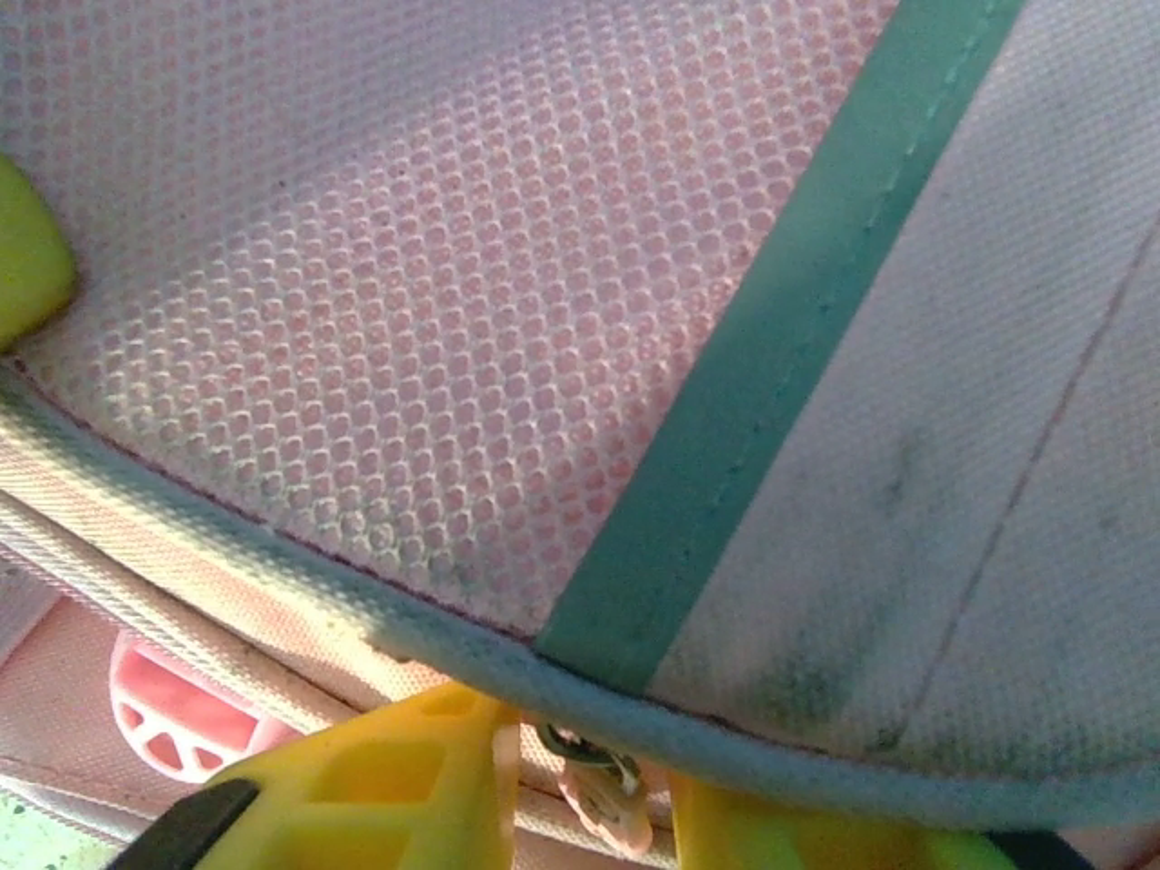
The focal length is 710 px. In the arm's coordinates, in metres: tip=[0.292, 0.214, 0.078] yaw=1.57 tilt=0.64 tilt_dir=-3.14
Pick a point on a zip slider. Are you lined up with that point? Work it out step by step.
Zip slider: pixel (602, 787)
Where the gripper would land if lowered straight down: (593, 705)
Error right in the image ≈ 0.001 m
Error up in the image ≈ -0.007 m
Image right, in the arm's axes = (cos(yaw), sin(yaw)) = (cos(1.57), sin(1.57)) = (0.001, 1.000)
Image up, in the arm's axes = (-sin(yaw), cos(yaw)) = (-1.000, 0.001)
Move = error right · image right + error up · image up = 0.001 · (0.001, 1.000) + (-0.007) · (-1.000, 0.001) = (0.007, 0.001) m
Goal = tip + move = (0.292, 0.214) + (0.007, 0.001) = (0.299, 0.215) m
Length of the move = √(0.007² + 0.001²) = 0.007 m
Lined up (within 0.02 m)? 0.007 < 0.02, so yes
